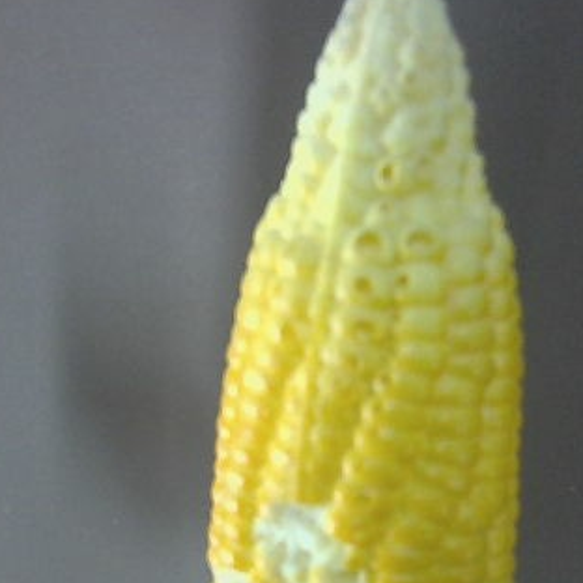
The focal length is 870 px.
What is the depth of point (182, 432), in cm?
19.3
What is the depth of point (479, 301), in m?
0.116
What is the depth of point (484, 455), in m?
0.120
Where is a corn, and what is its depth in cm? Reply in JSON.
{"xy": [369, 505], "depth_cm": 11.8}
